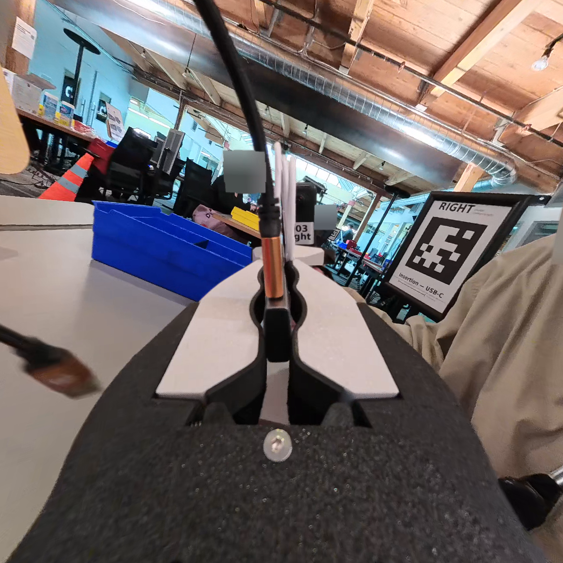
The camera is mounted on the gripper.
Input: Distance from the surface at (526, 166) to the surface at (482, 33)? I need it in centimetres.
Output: 205 centimetres
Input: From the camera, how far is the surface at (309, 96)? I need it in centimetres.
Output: 360 centimetres
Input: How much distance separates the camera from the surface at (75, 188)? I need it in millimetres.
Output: 1666 millimetres
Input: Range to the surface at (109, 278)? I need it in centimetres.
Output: 39 centimetres
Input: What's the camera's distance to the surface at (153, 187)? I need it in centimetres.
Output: 298 centimetres
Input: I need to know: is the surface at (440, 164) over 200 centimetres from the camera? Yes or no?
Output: yes
